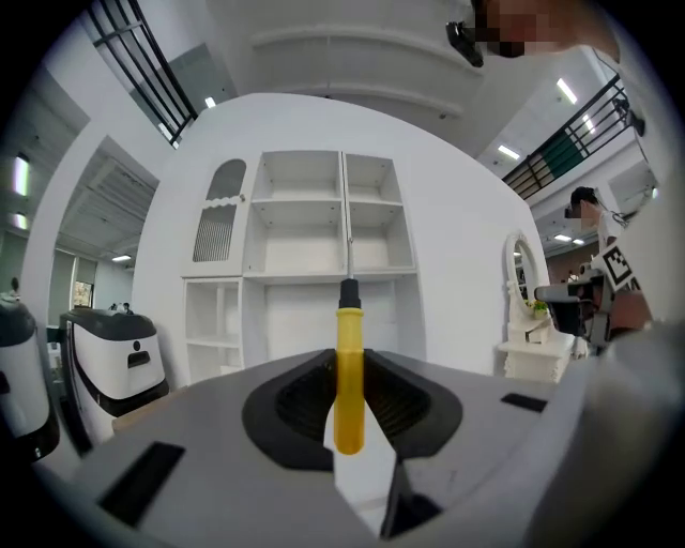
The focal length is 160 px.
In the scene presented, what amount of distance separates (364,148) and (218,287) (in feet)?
4.36

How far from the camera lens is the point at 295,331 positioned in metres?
0.79

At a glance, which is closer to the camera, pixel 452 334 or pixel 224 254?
pixel 224 254

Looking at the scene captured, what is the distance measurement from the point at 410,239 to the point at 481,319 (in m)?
0.80

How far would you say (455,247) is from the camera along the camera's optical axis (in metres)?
0.95

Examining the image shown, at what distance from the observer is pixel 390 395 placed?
0.07m

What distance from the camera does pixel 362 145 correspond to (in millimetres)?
1063

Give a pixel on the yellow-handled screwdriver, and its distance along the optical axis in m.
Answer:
[349, 369], 0.094 m

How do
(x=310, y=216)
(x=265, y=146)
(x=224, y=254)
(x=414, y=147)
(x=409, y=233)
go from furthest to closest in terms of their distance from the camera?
(x=414, y=147)
(x=265, y=146)
(x=310, y=216)
(x=409, y=233)
(x=224, y=254)

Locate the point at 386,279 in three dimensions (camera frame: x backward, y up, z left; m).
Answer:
(-0.782, -0.036, -0.207)

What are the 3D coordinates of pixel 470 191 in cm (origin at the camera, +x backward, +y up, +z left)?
(-108.4, 69.6, -106.7)

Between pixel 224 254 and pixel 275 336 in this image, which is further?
pixel 275 336

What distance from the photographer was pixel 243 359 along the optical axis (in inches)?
18.71

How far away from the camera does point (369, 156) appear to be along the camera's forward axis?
28.95 inches

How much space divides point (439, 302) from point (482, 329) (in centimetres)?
41.4

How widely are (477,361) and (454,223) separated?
0.96 metres

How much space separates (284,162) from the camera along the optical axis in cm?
73.8

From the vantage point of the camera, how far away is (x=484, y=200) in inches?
42.78
